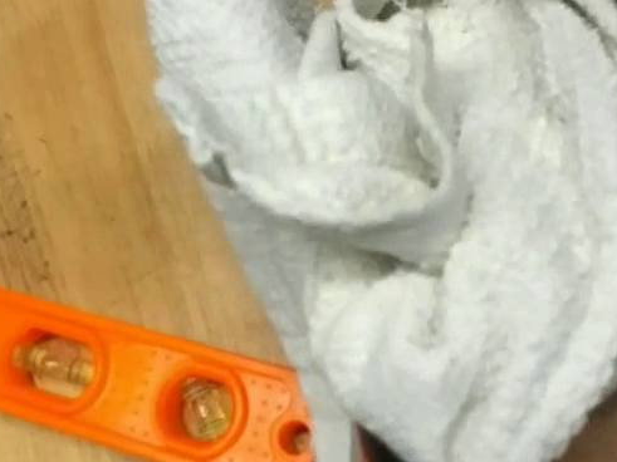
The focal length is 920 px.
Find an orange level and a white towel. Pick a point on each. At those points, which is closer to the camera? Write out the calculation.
Orange level: pixel (199, 408), depth ≈ 29.4 cm
White towel: pixel (483, 197), depth ≈ 13.6 cm
Comparison: 13.6 < 29.4
Closer: white towel
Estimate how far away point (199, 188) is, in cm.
31.7
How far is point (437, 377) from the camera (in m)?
0.131
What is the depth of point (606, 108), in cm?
13.1
